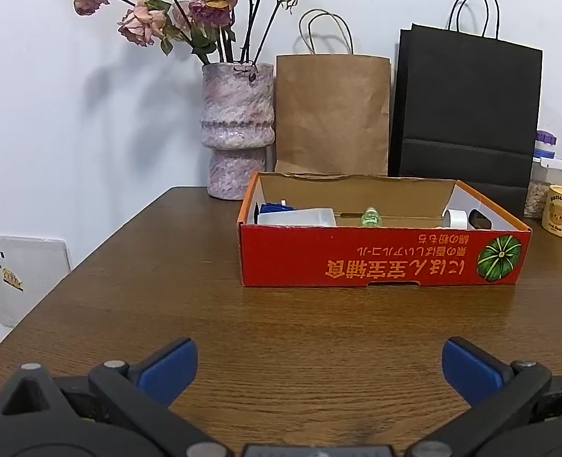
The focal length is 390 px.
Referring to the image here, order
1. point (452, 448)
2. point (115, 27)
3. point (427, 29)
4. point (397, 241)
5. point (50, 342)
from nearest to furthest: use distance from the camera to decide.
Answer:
1. point (452, 448)
2. point (50, 342)
3. point (397, 241)
4. point (427, 29)
5. point (115, 27)

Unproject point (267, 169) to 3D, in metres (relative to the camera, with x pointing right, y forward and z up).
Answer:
(-0.027, 0.759, 0.116)

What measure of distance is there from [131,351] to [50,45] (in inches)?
32.02

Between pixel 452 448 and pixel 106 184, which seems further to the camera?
pixel 106 184

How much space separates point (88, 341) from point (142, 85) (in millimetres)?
607

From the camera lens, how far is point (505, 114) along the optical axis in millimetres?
570

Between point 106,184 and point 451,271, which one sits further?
point 106,184

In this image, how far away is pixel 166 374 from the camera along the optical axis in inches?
4.41

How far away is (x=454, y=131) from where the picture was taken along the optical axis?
597mm

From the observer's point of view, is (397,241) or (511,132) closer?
(397,241)

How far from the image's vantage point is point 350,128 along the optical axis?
2.168ft

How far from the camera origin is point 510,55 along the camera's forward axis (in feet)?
1.76

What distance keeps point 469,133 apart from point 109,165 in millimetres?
752

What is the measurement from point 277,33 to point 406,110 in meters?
0.30

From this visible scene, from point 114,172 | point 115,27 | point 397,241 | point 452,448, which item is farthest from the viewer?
point 114,172

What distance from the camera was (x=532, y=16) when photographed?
0.58 meters

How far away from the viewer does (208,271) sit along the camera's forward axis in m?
0.44

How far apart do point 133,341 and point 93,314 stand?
0.07m

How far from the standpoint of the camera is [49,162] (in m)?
0.83

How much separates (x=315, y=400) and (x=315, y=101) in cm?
54.1

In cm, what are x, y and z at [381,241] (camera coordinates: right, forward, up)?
(10.1, 37.9, -1.3)

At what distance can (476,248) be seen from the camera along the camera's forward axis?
0.38 metres

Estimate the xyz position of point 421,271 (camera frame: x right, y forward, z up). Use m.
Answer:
(0.151, 0.395, -0.046)
